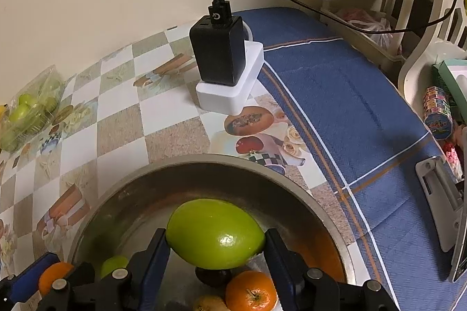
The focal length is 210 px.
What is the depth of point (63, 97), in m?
0.305
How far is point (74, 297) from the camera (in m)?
0.061
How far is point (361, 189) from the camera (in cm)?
16.4
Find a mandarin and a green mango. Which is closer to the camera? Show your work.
Mandarin: at (251, 294), depth ≈ 12.2 cm
Green mango: at (216, 239), depth ≈ 9.6 cm
Depths: 9.6 < 12.2
Closer to the camera: green mango
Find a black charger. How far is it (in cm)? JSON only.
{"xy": [220, 49], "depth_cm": 15.7}
